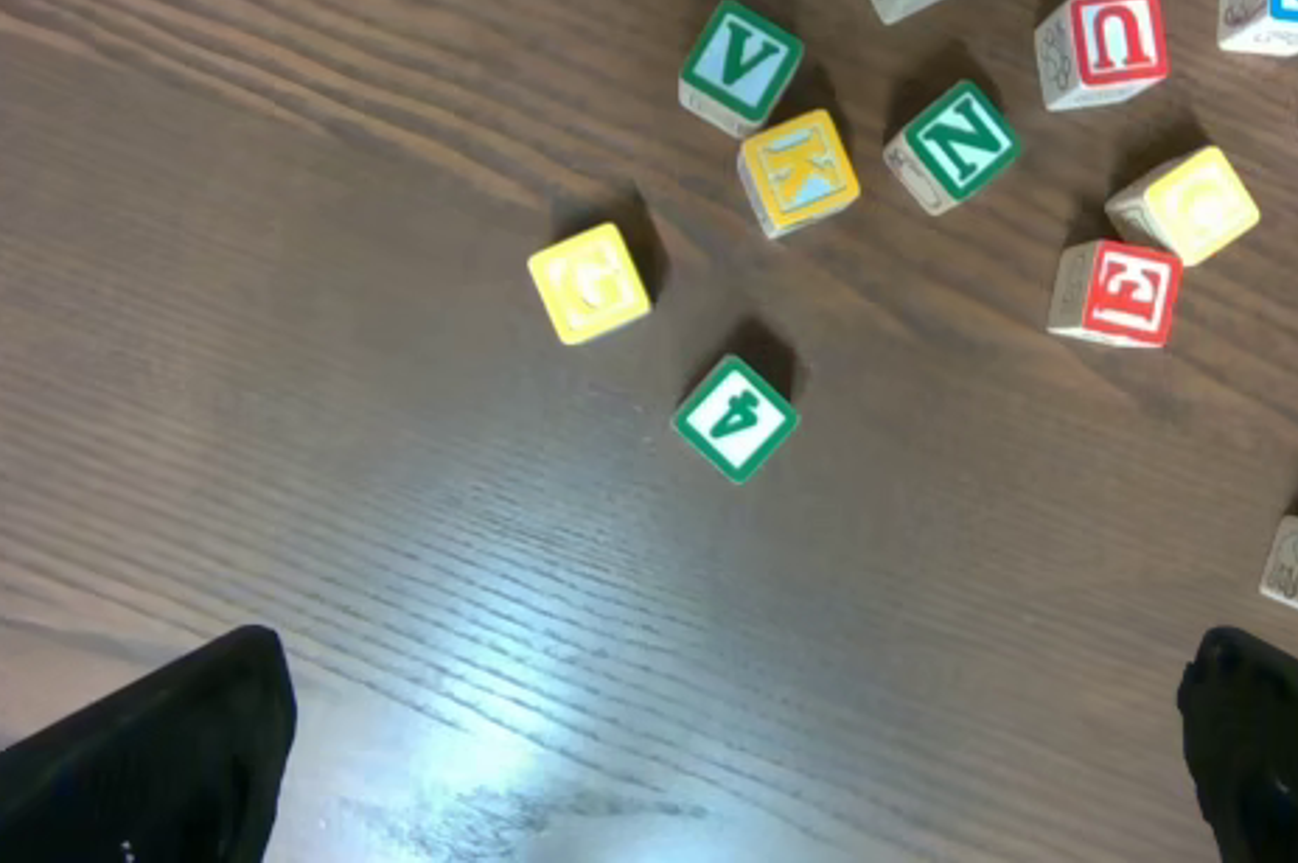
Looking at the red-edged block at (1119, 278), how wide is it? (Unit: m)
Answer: 0.037
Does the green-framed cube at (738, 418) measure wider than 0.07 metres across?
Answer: no
